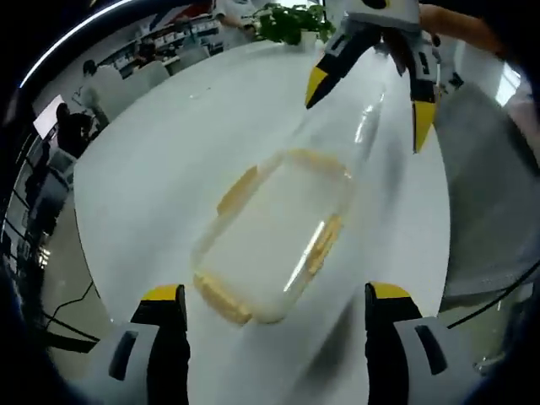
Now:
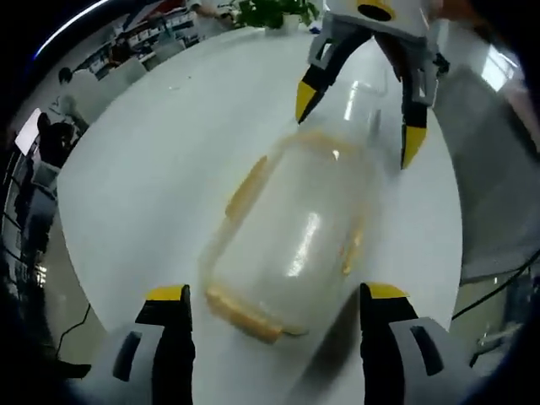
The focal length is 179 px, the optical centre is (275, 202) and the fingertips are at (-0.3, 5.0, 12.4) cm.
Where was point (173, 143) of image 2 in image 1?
[186, 147]
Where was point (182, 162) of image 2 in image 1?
[192, 165]
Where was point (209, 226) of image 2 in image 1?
[205, 219]
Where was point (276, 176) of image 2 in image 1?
[266, 184]
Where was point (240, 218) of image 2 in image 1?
[230, 217]
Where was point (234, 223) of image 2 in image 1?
[224, 220]
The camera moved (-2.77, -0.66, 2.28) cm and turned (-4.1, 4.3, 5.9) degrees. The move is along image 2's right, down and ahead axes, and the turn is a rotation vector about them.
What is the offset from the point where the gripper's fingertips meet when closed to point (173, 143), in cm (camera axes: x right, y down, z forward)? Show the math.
In image 1: (186, 147)
Lens distortion: too large to triangulate
Estimated depth: about 21.9 cm
Right of the camera: about -14.8 cm
Down from the camera: about -8.6 cm
From the fingertips = (right, down, depth) - fingertips = (-14.8, -8.6, 21.9) - (-0.3, 5.0, 12.4) = (-14.5, -13.6, 9.5) cm
Would the fingertips close on that exact spot? no
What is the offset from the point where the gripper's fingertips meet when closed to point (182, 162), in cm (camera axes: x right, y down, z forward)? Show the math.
In image 1: (192, 165)
Lens distortion: too large to triangulate
Estimated depth: about 19.8 cm
Right of the camera: about -11.6 cm
Down from the camera: about -5.0 cm
From the fingertips = (right, down, depth) - fingertips = (-11.6, -5.0, 19.8) - (-0.3, 5.0, 12.4) = (-11.3, -10.0, 7.4) cm
Would the fingertips close on that exact spot? no
